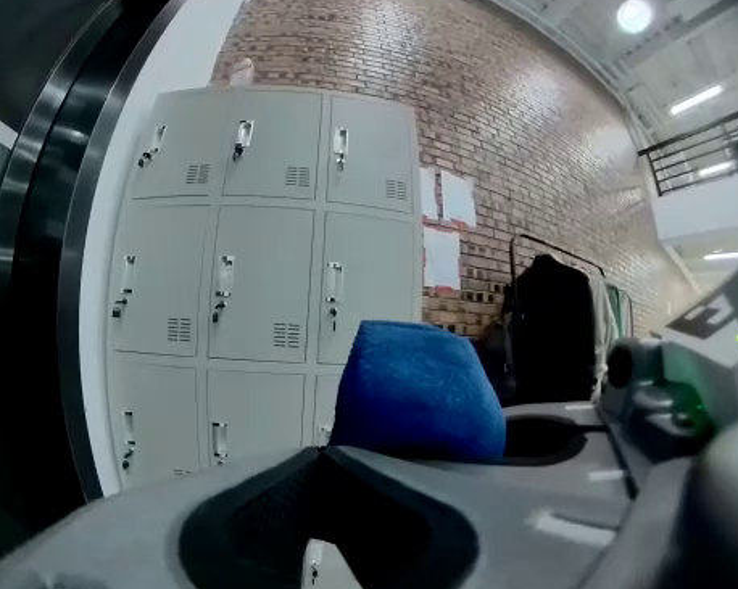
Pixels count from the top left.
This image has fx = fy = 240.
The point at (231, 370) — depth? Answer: About 1.8 ft from the camera.
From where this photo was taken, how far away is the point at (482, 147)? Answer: Looks like 4.6 ft.
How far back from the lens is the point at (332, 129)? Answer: Depth: 2.3 ft.
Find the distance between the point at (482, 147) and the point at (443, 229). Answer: They're about 2.3 ft apart.
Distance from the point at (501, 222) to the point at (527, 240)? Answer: I get 0.7 ft.
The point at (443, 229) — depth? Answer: It's roughly 4.0 ft from the lens.
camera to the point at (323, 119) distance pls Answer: Approximately 2.3 ft.
